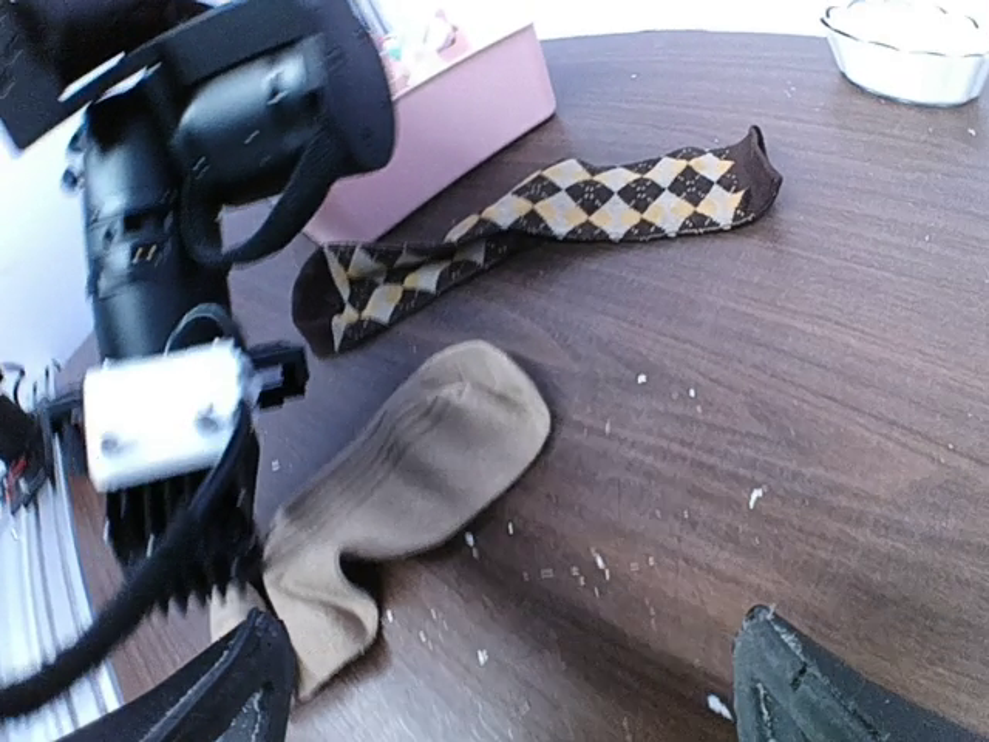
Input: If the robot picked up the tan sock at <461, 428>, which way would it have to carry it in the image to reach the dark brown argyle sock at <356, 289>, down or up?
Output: up
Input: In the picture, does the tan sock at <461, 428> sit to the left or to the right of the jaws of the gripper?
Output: left
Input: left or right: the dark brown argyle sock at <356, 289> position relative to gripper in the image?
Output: left
